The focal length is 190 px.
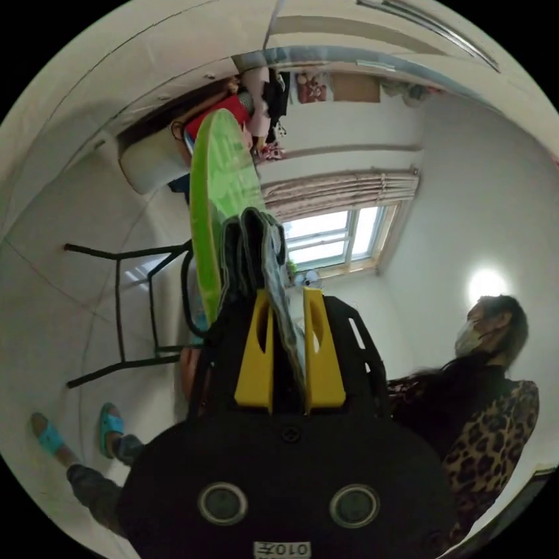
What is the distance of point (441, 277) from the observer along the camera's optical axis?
213.8 centimetres

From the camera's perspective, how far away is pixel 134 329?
3.060 ft

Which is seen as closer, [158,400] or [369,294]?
[158,400]

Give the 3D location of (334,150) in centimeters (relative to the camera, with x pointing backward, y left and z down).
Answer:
(-197.0, -68.7, -164.3)

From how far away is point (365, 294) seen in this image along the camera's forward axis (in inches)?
156.75

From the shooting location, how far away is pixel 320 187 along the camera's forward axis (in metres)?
2.178

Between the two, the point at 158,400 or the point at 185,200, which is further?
the point at 185,200

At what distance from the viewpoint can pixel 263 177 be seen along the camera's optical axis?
2139 mm

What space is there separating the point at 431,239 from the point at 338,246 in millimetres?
1965

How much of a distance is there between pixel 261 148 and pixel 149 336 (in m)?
2.200

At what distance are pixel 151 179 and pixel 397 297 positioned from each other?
174.78 inches

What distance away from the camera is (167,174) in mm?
1075

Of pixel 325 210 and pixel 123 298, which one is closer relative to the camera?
pixel 123 298

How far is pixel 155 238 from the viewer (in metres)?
1.314

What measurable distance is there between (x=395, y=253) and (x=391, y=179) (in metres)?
1.760

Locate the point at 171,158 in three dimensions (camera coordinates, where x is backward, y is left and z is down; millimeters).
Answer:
(-970, 719, -815)

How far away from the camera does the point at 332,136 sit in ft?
6.101

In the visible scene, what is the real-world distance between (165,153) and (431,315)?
153.65 inches

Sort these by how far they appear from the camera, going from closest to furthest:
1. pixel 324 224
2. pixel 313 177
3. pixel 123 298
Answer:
pixel 123 298
pixel 313 177
pixel 324 224

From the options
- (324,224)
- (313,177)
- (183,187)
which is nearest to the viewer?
(183,187)

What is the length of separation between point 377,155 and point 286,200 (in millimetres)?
1405

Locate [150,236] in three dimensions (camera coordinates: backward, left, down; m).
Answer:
(-1.256, 1.022, -0.355)

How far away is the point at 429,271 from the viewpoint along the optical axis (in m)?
2.401
